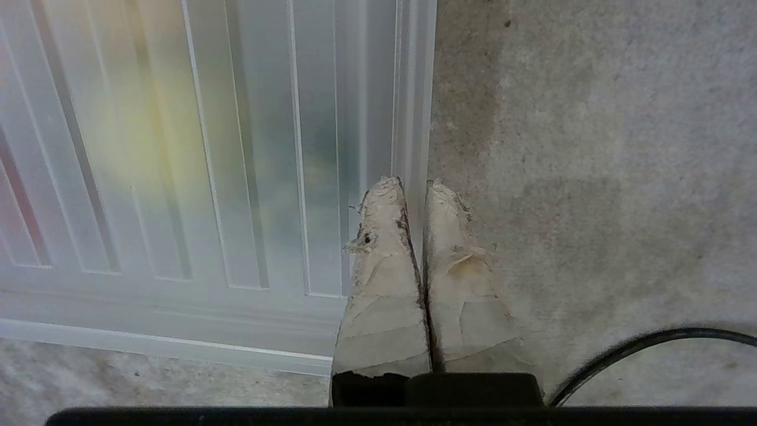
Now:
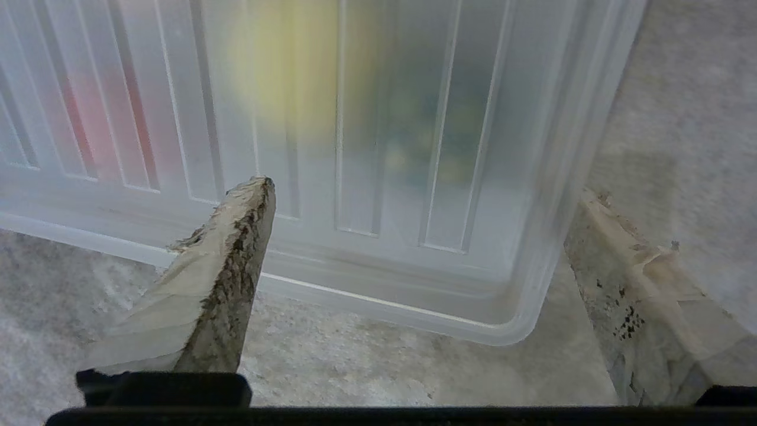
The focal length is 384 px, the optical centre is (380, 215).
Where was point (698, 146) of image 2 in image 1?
[542, 177]
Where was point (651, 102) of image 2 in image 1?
[497, 143]
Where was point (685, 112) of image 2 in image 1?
[526, 149]
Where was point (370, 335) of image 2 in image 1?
[290, 382]
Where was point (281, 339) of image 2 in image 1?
[202, 398]
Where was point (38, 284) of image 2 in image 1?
out of view
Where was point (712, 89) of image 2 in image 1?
[542, 130]
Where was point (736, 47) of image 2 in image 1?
[550, 95]
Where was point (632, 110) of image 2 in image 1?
[483, 151]
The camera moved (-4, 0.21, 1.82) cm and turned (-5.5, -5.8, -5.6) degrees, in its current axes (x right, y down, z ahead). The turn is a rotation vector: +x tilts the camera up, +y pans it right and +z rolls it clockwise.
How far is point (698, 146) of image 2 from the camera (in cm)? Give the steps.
In image 1: (542, 177)
Lens distortion: small
Corrected for the turn = (542, 177) rotated by (5.5, 5.8, 5.6) degrees = (597, 156)
Parallax in x = 597 - 698 = -101 px
Pixels from centre = 597 - 380 = 217 px
Depth = (focal length * move right - pixels from centre * move ahead) / parallax = (384 * (-4) - 217 * 1.82) / (-101) = (-1536 - 394.94) / (-101) = -1930.94 / (-101) = 19.1 cm
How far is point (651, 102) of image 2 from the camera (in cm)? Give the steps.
In image 1: (497, 143)
Lens distortion: small
Corrected for the turn = (497, 143) rotated by (5.5, 5.8, 5.6) degrees = (553, 115)
Parallax in x = 553 - 651 = -98 px
Pixels from centre = 553 - 380 = 173 px
Depth = (focal length * move right - pixels from centre * move ahead) / parallax = (384 * (-4) - 173 * 1.82) / (-98) = (-1536 - 314.86) / (-98) = -1850.86 / (-98) = 18.9 cm
